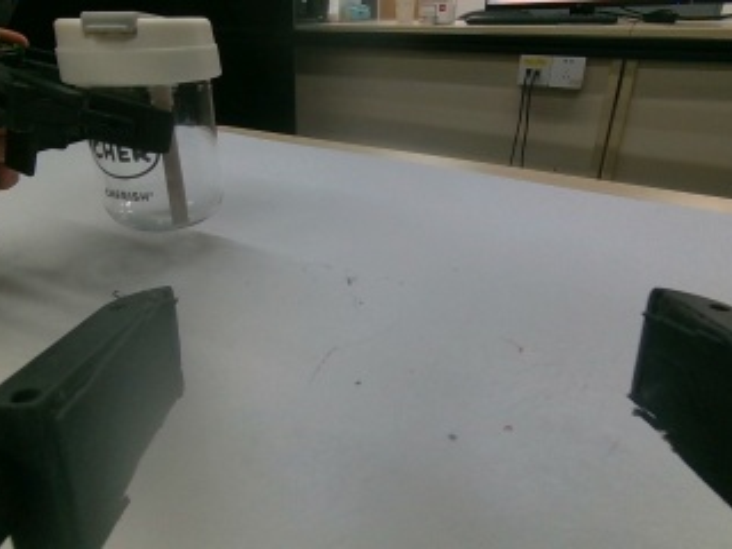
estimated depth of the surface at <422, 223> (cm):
36.5
